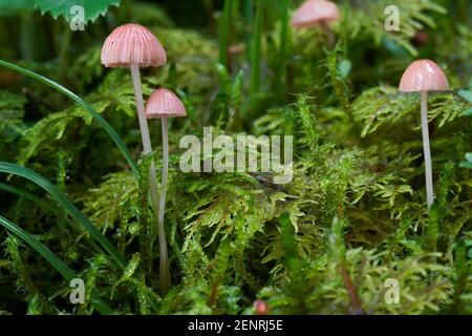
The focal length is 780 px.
Distance (the mushroom cap at (132,47), the surface at (245,144))	0.043 m
the surface at (189,175) camera distance	0.164 m
sensor-to-pink mushroom at (135,57) distance	0.141 m
the mushroom cap at (132,47) range from camera	0.140 m
range to the curved mushroom stem at (151,173)	0.150 m
dist the curved mushroom stem at (151,173) to the pink mushroom at (135,57)	0.023 m
lens-to-surface at (140,50) distance	0.141 m
sensor-to-surface at (245,144) distance	0.174 m
